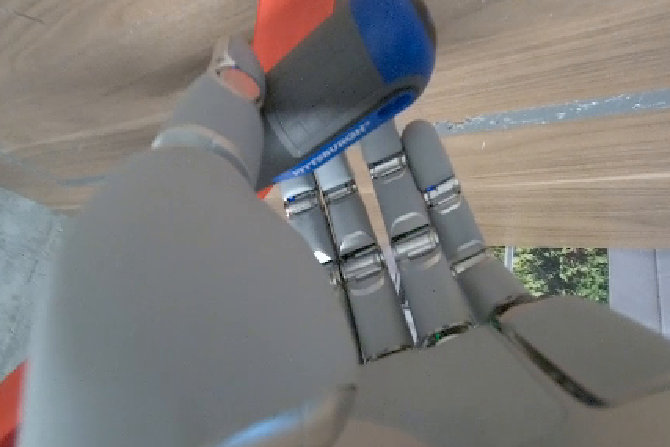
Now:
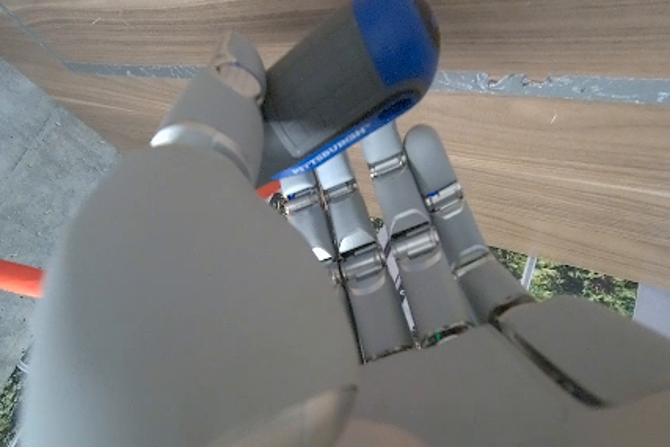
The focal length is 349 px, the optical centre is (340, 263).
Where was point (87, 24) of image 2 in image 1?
[73, 150]
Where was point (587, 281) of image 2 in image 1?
[562, 257]
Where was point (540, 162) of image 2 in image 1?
[485, 176]
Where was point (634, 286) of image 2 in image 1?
[604, 251]
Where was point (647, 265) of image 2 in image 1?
[608, 233]
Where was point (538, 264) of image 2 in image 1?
[516, 251]
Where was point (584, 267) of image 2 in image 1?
[556, 245]
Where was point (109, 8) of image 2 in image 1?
[91, 136]
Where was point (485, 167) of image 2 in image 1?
hidden
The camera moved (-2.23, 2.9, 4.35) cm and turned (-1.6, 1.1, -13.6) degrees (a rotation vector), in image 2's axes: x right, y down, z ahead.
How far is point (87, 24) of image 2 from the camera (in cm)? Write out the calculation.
In image 1: (73, 150)
Lens distortion: small, but non-square pixels can throw off triangulation
Estimated depth ≈ 43.1 cm
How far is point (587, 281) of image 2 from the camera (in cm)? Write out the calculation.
In image 1: (562, 257)
Lens distortion: small
Corrected for the turn = (562, 257) rotated by (1.6, -1.1, 13.6) degrees = (549, 298)
Disparity in x = 549 − 587 = -38 px
Pixels from centre = 549 − 340 = 209 px
Depth = (focal length × move right − pixels from centre × move ahead) ÷ disparity = (349 × (-2.23) − 209 × 4.35) ÷ (-38) = (-778.27 − 909.15) ÷ (-38) = -1687.42 ÷ (-38) = 44.4 cm
